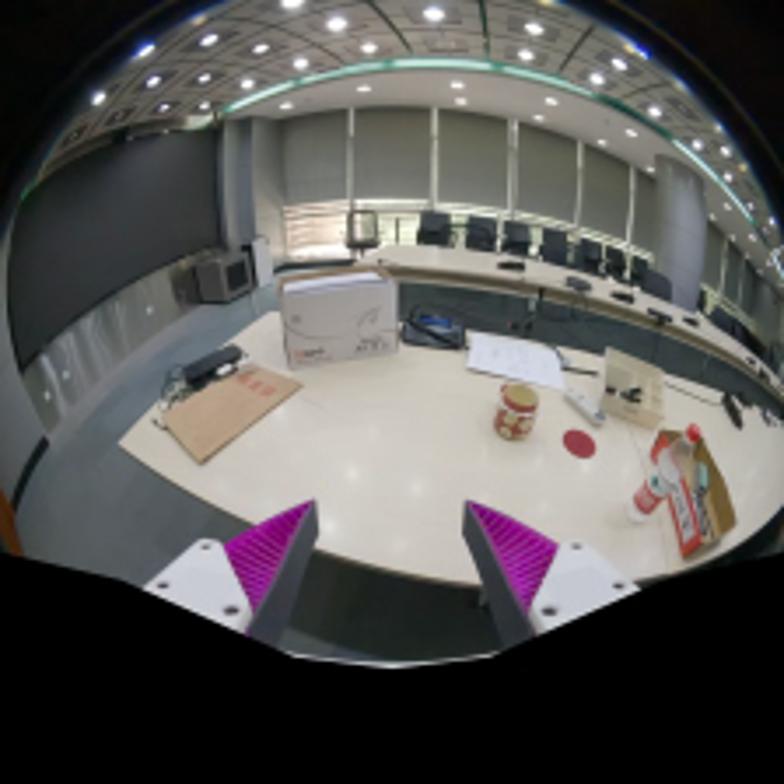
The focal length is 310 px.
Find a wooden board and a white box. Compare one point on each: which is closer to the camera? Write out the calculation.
Wooden board: at (232, 411), depth ≈ 66.8 cm
White box: at (341, 320), depth ≈ 78.6 cm
Compare the depths: 66.8 < 78.6
Closer: wooden board
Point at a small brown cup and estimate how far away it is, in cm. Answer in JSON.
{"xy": [519, 411], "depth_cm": 56.9}
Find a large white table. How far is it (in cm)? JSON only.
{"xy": [369, 439], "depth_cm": 61.8}
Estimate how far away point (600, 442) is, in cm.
59.6
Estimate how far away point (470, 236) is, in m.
4.081
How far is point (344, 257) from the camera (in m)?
4.916
